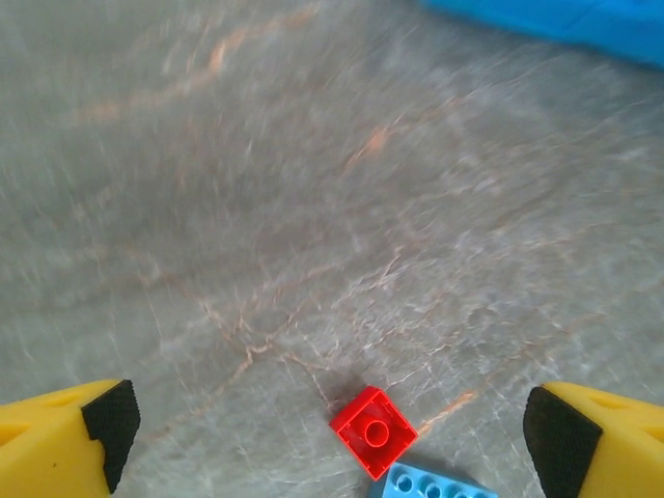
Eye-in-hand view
Query: How far is the red brick at (375, 430) to point (616, 109)?
Result: 0.305 meters
Query: how far apart point (36, 75) and point (388, 388)
Result: 0.269 meters
Query: From where this photo was taken, how far away is the red brick at (375, 430)?
Result: 0.210 meters
Query: Which is further into the scene, point (220, 136) or point (658, 232)?
Result: point (658, 232)
Query: So how far away from us is point (36, 75) in this picture?
Result: 0.230 meters
Query: Camera-to-point (388, 388) range?
Result: 0.235 meters
Query: Depth of point (239, 346) from the viewer?
Result: 0.223 meters
